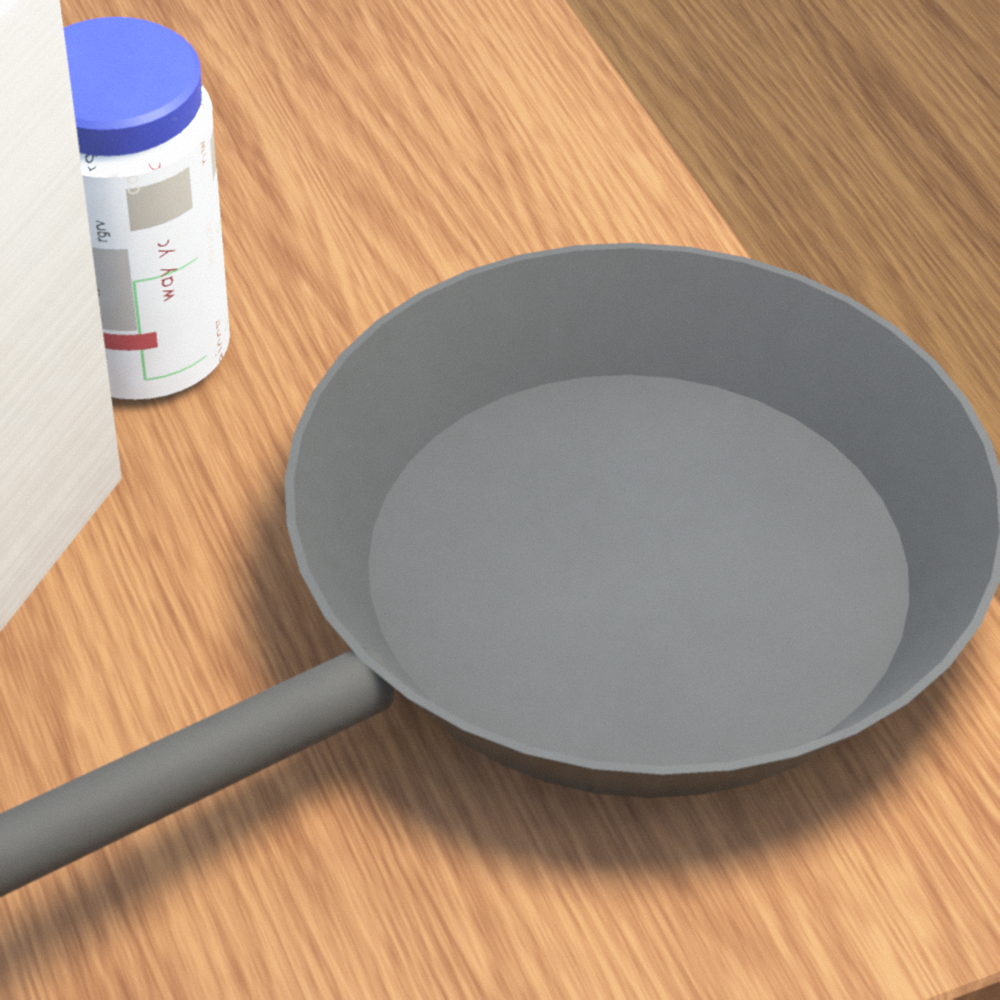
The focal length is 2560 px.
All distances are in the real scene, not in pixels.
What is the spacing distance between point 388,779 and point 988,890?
19.2 centimetres

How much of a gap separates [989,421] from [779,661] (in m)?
1.190

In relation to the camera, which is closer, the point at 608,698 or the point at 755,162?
the point at 608,698

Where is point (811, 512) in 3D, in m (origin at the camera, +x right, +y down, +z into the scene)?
(0.109, 0.004, 0.901)

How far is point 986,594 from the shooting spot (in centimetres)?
82.2

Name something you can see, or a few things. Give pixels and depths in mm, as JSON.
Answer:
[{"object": "jar", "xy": [149, 203], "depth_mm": 865}]

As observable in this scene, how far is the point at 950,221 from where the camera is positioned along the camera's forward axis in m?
2.163

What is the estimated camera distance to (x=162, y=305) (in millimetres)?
900

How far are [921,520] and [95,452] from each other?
0.286 m

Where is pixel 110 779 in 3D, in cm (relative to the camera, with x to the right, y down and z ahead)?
(-11.3, 8.1, 74.5)

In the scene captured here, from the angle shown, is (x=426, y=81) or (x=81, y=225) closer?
(x=81, y=225)

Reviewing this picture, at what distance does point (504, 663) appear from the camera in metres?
0.852

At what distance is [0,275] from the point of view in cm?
78.1

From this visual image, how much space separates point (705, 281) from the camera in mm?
933

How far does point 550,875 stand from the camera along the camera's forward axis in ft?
2.623

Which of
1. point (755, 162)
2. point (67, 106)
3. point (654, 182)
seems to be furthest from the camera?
point (755, 162)

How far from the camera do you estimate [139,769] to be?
0.750 meters

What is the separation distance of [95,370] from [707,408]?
22.4 cm
